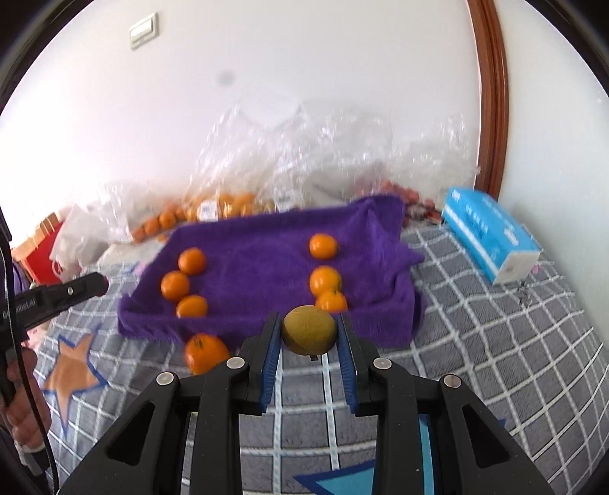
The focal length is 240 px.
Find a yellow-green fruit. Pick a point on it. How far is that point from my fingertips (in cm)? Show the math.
Where the fingertips would meet: at (310, 324), depth: about 12.9 cm
Yellow-green fruit: at (309, 329), depth: about 10.3 cm
Ahead = object depth - fingertip depth = 10.3 - 12.9 = -2.6 cm
Right of the fingertips: about -0.1 cm
Down from the fingertips: about -0.5 cm
Total distance = sqrt(ahead^2 + right^2 + down^2) = sqrt((-2.6)^2 + (-0.1)^2 + (-0.5)^2) = 2.6 cm
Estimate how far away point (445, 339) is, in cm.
18.5
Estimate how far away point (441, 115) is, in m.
0.393
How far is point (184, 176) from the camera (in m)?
0.485
